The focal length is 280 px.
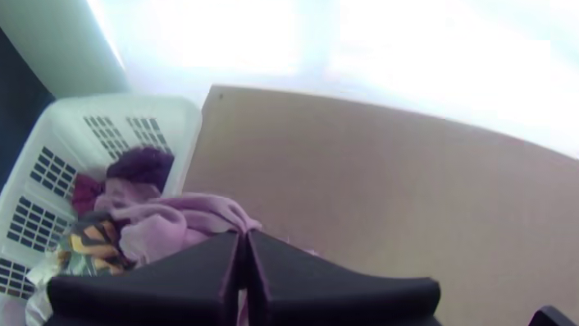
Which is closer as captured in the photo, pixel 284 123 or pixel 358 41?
pixel 284 123

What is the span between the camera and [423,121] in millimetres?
434

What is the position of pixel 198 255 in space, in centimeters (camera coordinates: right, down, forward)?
(-2.4, 2.6, 7.2)

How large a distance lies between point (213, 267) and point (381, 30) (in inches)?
24.74

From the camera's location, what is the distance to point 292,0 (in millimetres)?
524

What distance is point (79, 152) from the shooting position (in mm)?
543

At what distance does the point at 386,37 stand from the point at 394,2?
3.57 inches

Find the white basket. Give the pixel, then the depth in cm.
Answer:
[3, 222], 33.4 cm

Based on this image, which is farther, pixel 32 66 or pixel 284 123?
pixel 32 66

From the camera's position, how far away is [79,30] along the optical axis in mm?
605

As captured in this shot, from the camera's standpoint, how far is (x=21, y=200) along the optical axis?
38.6 cm

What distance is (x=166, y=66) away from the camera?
725 millimetres

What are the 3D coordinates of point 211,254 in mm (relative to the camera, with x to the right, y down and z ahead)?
(-21, 25, 74)

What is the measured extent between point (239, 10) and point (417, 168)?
479 millimetres

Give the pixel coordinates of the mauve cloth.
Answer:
(183, 218)

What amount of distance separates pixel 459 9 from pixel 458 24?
3.8 centimetres

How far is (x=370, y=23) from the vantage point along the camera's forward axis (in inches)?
21.48

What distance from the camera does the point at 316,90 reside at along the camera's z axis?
74.7cm
